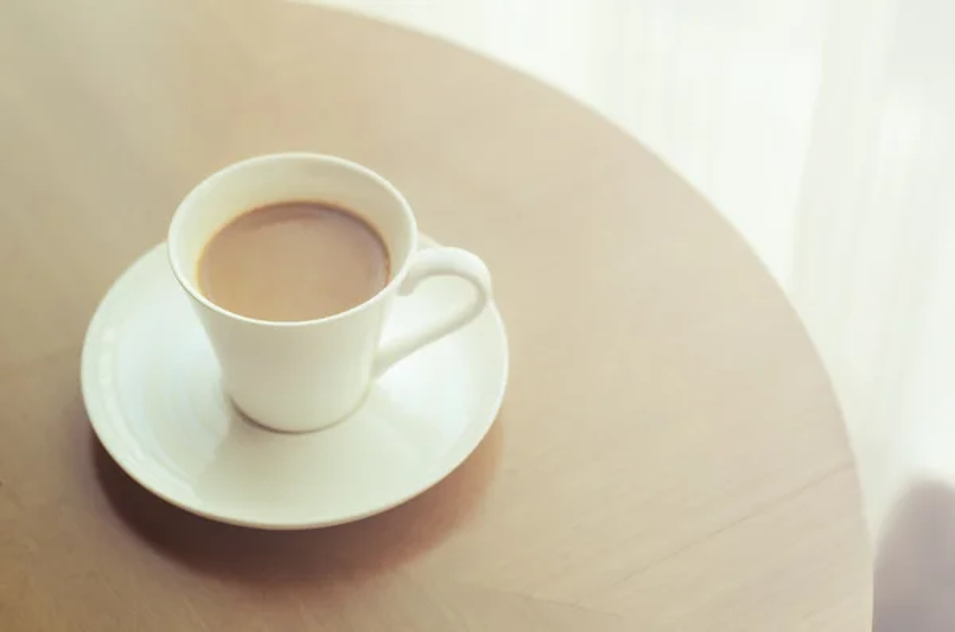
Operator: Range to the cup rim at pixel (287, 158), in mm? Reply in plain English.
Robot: About 630 mm from the camera.
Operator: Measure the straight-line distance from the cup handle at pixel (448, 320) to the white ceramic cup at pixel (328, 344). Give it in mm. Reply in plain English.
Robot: Roughly 51 mm.
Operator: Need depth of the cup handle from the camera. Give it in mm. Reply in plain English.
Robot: Somewhere near 616 mm.
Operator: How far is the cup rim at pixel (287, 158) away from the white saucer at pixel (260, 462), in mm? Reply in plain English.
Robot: That's roughly 108 mm.
